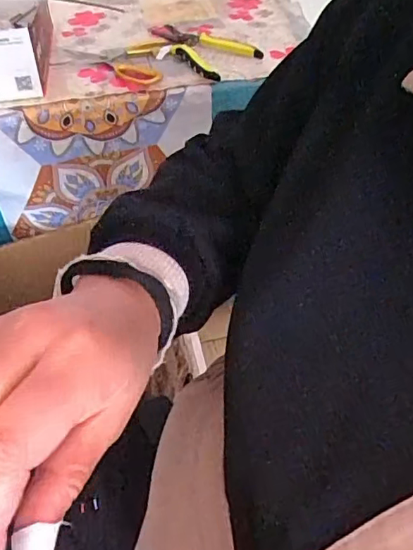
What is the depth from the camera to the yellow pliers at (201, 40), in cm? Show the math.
Edge pixels: (150, 30), (262, 59)
Real size across the view: about 16.9 cm
Apparent size = sqrt((262 - 150)^2 + (59 - 30)^2) = 116 px
Focal length: about 530 px
Depth = focal length * real size / apparent size = 530 * 16.9 / 116 = 77.2 cm
